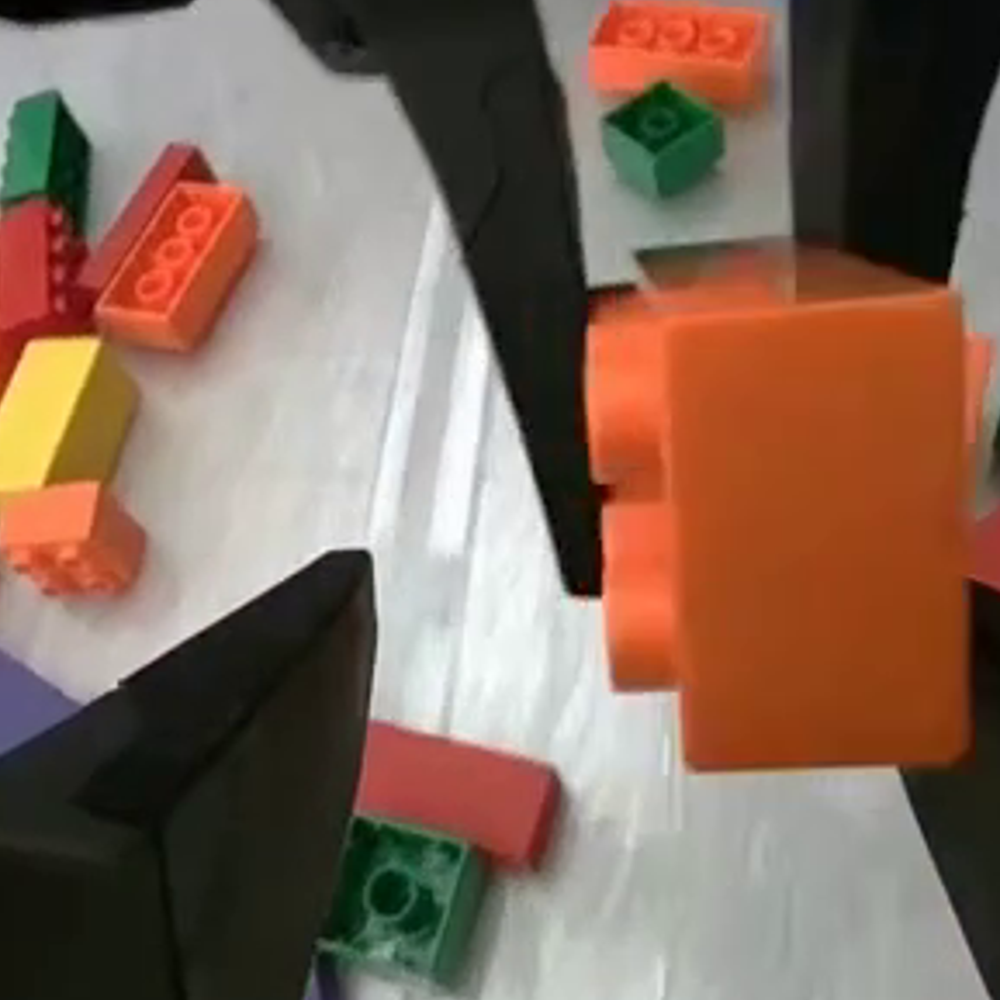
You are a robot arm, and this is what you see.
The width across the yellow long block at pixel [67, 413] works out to 1.6 inches.
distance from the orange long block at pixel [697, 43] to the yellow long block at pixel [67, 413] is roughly 10.4 inches
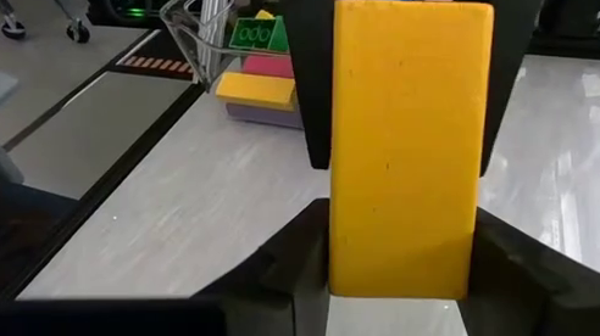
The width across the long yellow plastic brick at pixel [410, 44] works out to 1.1 inches.
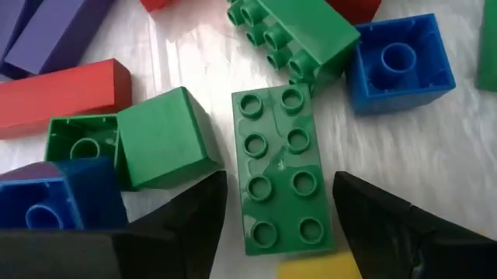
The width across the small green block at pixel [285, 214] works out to 1.2 inches.
